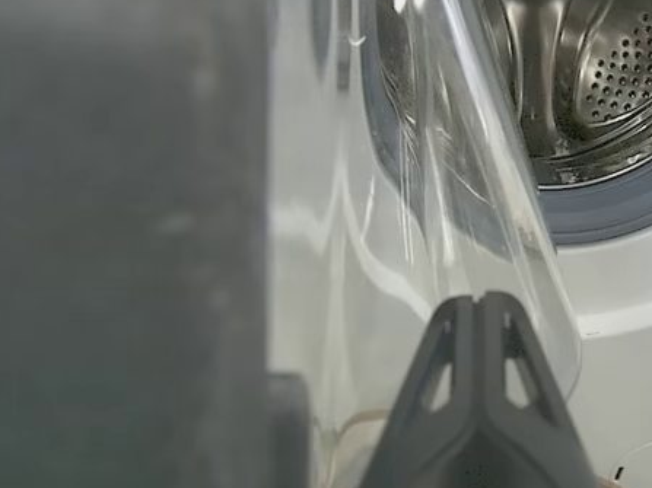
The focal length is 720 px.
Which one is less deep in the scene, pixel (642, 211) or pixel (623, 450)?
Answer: pixel (642, 211)
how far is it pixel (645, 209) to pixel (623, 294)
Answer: 7.5cm
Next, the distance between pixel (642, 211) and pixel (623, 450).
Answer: 22.3cm
